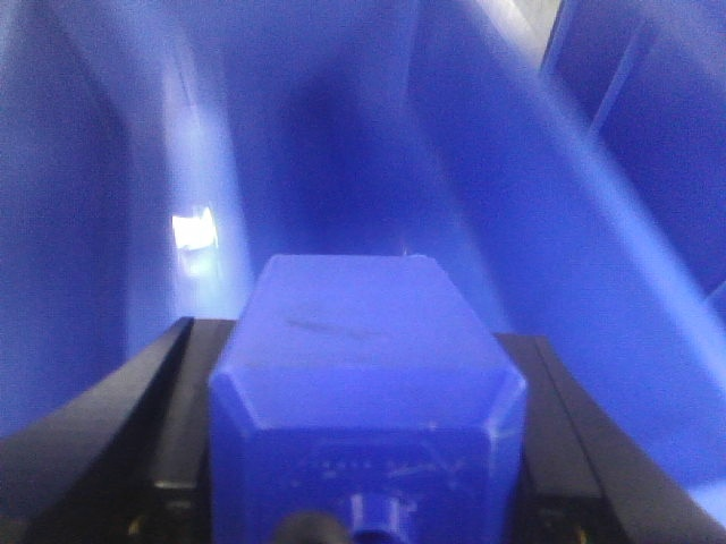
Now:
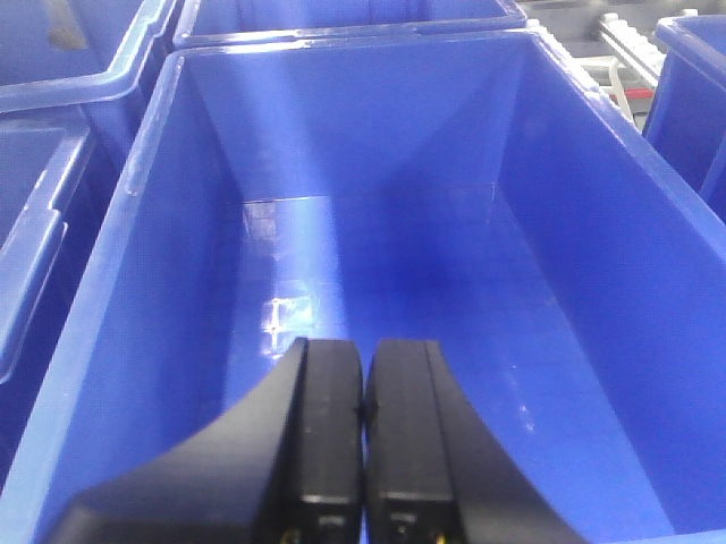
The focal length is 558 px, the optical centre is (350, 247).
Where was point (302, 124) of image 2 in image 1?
[184, 34]
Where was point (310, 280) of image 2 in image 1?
[210, 217]
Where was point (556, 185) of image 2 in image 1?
[463, 106]
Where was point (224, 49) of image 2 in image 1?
out of view
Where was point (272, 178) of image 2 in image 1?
[159, 97]
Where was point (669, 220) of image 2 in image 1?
[568, 167]
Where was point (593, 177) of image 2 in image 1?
[498, 106]
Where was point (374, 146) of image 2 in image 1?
[272, 57]
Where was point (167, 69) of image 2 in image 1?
out of view
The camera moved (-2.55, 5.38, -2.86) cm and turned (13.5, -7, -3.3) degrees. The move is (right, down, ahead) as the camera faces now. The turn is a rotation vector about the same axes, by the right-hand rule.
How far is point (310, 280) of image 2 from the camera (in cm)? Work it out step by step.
Same point in image 1: (210, 217)
Lens distortion: small
Without the rotation = (210, 217) rotated by (-13.5, 7, 3.3) degrees = (278, 343)
Shift in y = 343 - 280 = 63 px
Pixels from centre = 343 - 247 = 96 px
Depth = (focal length × move down - pixels from centre × move ahead) / shift = (558 × 5.38 - 96 × (-2.86)) / 63 = (3002.04 - (-274.56)) / 63 = 3276.6 / 63 = 52.0 cm
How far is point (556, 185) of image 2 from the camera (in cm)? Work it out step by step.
Same point in image 1: (463, 106)
Lens distortion: small
Without the rotation = (463, 106) rotated by (-13.5, 7, 3.3) degrees = (536, 247)
Shift in y = 247 - 185 = 62 px
Pixels from centre = 247 - 247 = 0 px
Depth = (focal length × move down - pixels from centre × move ahead) / shift = (558 × 5.38 - 0 × (-2.86)) / 62 = (3002.04 - 0) / 62 = 3002.04 / 62 = 48.4 cm
